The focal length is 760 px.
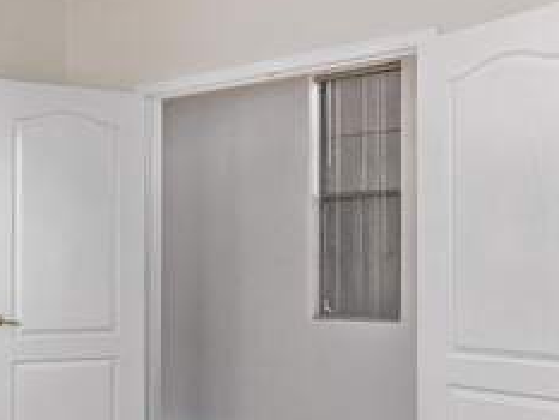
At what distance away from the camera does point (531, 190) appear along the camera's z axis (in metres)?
2.65

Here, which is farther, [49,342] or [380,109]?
[380,109]

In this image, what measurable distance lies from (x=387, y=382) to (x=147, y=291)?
5.11 ft

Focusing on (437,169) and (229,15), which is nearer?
(437,169)

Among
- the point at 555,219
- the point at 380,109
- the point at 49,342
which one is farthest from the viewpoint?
the point at 380,109

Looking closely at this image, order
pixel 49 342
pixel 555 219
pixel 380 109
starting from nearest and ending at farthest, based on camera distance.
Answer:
pixel 555 219 < pixel 49 342 < pixel 380 109

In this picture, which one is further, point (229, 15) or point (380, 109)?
point (380, 109)

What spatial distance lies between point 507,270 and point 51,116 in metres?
2.33

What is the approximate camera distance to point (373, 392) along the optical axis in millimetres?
4545

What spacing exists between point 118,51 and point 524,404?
2822mm

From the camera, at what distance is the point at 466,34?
2.89 metres

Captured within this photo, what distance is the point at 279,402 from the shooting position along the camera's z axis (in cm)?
497

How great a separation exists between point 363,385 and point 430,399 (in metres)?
1.71

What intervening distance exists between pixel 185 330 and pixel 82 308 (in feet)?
5.88

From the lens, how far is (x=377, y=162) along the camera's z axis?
15.4 ft

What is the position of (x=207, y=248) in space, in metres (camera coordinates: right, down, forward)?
(-0.51, 0.28, 5.41)

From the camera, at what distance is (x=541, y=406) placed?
2.56 meters

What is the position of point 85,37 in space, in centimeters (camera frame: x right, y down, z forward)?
(-109, -96, 438)

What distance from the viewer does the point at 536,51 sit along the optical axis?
2.66m

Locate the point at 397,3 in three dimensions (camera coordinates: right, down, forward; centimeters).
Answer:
(49, -85, 324)

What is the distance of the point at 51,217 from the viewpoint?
374 cm

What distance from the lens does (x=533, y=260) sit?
8.61ft

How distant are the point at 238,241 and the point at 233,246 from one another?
0.06 meters
